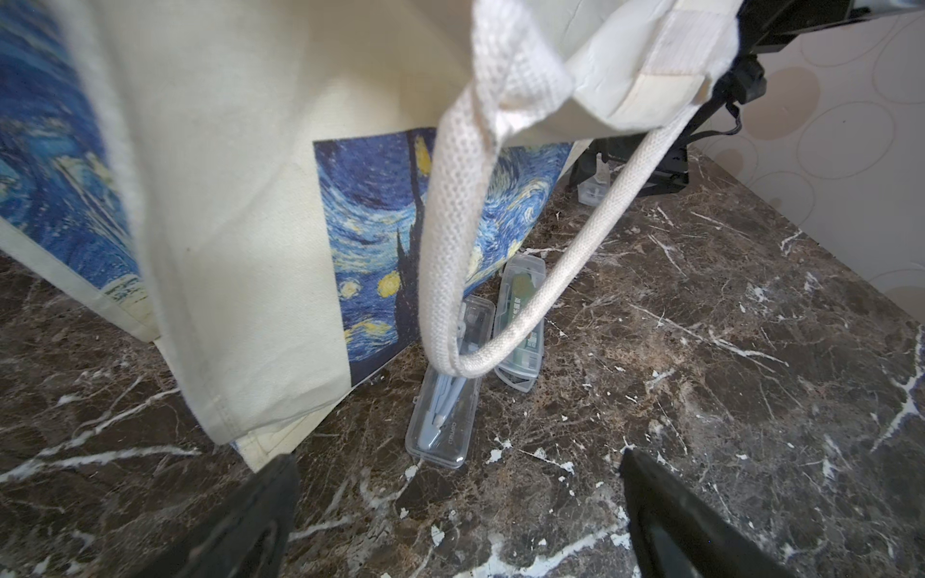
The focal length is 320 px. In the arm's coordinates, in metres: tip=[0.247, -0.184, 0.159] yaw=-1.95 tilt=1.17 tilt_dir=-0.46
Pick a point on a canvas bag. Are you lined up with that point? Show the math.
Canvas bag: at (217, 113)
Going straight down, the gripper lands at: (419, 528)
Gap right in the picture: about -0.069 m
Gap up in the picture: about 0.059 m
Picture right, in the arm's axes = (cos(yaw), sin(yaw)) = (cos(-1.95), sin(-1.95)) = (-0.370, -0.929)
Picture up, in the arm's axes = (-sin(yaw), cos(yaw)) = (0.929, -0.370)
Move = gap right * picture right + gap up * picture up = -0.069 * (-0.370, -0.929) + 0.059 * (0.929, -0.370) = (0.080, 0.042) m
Goal = tip + move = (0.247, -0.184) + (0.080, 0.042) = (0.327, -0.142) m
Distance to move = sqrt(0.080^2 + 0.042^2) = 0.090 m
Lined up (within 0.02 m)? 0.090 >= 0.02, so no
